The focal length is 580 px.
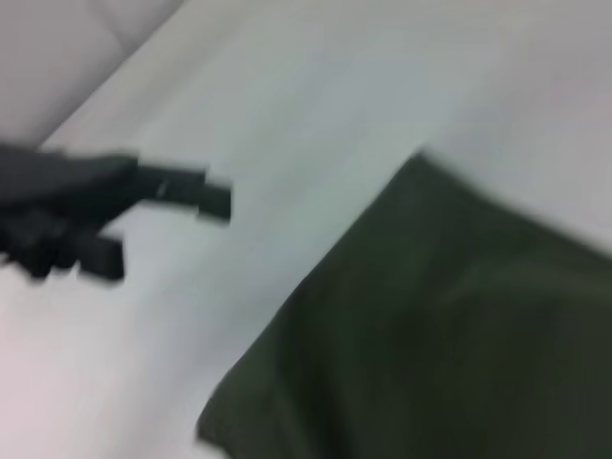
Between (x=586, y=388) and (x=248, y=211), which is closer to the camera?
(x=586, y=388)

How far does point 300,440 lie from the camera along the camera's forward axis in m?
0.367

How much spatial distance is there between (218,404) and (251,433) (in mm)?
38

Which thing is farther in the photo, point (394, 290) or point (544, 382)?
point (394, 290)

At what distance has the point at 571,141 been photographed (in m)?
0.391

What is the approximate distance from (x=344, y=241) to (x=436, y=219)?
71 mm

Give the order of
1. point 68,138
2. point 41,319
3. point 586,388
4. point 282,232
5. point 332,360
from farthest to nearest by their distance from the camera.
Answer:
point 68,138 > point 41,319 > point 282,232 > point 332,360 > point 586,388

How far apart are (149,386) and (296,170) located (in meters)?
0.215

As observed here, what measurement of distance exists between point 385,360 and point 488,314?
2.75 inches

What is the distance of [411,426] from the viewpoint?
0.340 meters

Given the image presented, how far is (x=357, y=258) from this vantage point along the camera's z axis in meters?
0.423

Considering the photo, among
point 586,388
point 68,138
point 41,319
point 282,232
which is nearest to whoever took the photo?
point 586,388

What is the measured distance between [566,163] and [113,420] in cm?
38.5

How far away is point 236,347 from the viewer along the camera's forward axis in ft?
1.421

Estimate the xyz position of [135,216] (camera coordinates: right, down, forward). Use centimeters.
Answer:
(-17.9, -1.6, 59.1)

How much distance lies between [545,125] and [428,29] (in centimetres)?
16.8

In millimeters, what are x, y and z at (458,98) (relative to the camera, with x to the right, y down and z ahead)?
(117, -106, 461)

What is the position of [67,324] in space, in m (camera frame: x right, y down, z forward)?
(-0.229, 0.087, 0.550)

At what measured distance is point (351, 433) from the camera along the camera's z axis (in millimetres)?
354

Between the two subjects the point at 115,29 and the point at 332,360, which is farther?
the point at 115,29

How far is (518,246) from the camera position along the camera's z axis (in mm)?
369

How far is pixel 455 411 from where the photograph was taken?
0.333m

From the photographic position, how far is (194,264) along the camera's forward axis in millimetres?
506
